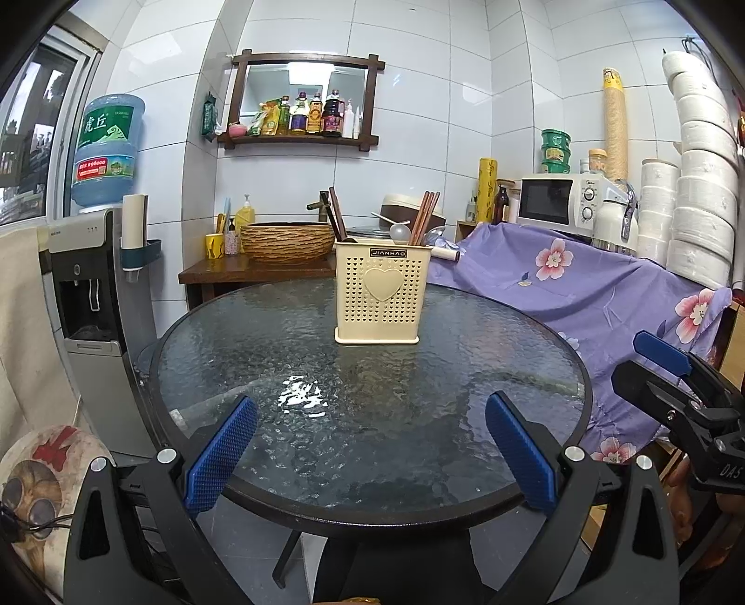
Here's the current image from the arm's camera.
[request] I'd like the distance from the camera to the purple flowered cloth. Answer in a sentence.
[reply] The distance between the lens and the purple flowered cloth is 640mm.
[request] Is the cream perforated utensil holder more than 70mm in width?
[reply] yep
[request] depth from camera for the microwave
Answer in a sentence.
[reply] The microwave appears at a camera distance of 892mm.
